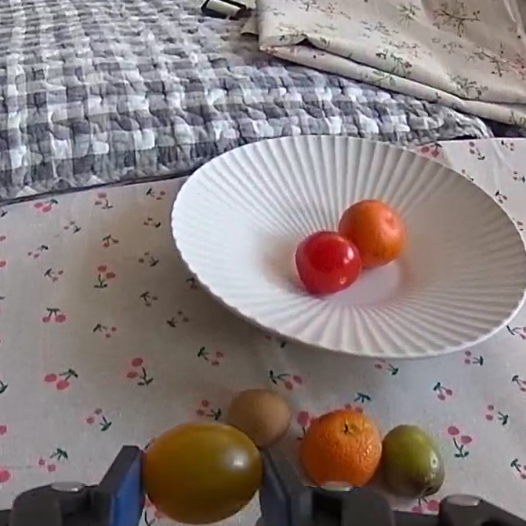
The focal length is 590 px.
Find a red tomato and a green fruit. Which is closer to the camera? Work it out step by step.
Red tomato: at (326, 258), depth ≈ 32.4 cm
Green fruit: at (413, 466), depth ≈ 24.0 cm
Compare the depths: 24.0 < 32.4
Closer: green fruit
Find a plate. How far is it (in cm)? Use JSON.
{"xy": [243, 212], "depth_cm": 37.0}
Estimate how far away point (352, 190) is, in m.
0.394
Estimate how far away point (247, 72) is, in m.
0.469
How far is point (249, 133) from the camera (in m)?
0.437
